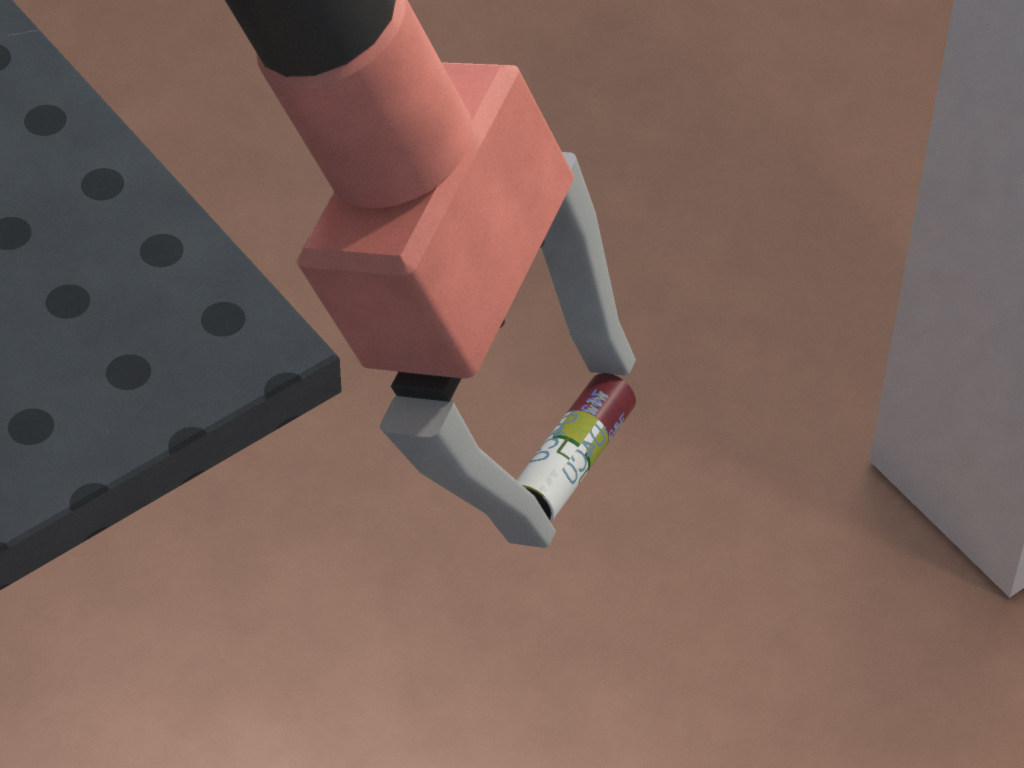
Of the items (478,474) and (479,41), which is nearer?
(478,474)

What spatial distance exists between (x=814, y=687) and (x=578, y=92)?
26.18 inches

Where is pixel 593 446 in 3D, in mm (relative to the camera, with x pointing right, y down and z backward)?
(28, 22, -1022)

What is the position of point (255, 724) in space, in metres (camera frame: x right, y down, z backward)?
(-0.201, 0.266, -2.293)

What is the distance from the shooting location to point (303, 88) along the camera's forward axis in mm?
868

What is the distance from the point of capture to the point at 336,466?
2.446 meters

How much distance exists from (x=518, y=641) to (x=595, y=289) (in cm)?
135.0

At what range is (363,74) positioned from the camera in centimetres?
86.5

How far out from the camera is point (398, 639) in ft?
7.686

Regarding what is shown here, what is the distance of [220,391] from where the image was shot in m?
1.335

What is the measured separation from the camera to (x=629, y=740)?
2288 millimetres

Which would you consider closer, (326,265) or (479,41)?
(326,265)

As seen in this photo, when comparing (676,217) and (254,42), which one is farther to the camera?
(676,217)

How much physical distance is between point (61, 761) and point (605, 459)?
1.699ft

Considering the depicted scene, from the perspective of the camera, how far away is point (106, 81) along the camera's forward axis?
2.710 meters

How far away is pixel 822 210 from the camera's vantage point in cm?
262.4

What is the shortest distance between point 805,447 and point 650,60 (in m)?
0.462
